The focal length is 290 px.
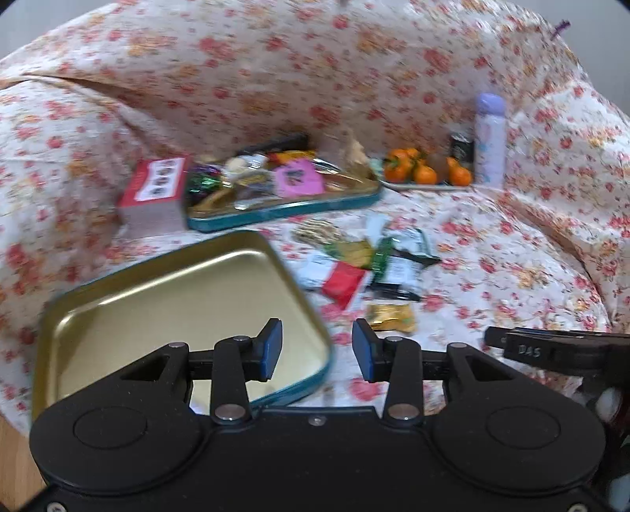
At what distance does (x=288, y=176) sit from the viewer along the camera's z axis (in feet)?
1.402

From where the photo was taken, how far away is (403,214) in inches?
16.30

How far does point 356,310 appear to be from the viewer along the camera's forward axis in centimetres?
29.8

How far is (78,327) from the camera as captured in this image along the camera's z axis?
262mm

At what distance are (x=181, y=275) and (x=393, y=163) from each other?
0.375 metres

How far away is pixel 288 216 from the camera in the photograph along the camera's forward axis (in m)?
0.417

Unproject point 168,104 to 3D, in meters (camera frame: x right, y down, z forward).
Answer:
(-0.261, -0.265, 0.413)

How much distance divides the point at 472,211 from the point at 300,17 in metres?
0.414

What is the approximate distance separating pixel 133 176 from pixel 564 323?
0.662m

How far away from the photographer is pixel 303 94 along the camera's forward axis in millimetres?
455

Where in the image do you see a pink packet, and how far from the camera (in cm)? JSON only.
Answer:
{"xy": [297, 179], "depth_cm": 42.9}

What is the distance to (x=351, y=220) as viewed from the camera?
0.402 meters

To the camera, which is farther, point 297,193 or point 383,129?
point 383,129

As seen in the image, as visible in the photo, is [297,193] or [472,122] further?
[472,122]

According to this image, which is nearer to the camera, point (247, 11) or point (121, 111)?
point (247, 11)

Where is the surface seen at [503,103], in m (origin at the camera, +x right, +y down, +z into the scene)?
(0.345, -0.284, 0.412)

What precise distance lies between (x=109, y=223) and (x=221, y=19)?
36.7cm

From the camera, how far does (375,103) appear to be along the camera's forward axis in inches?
18.99
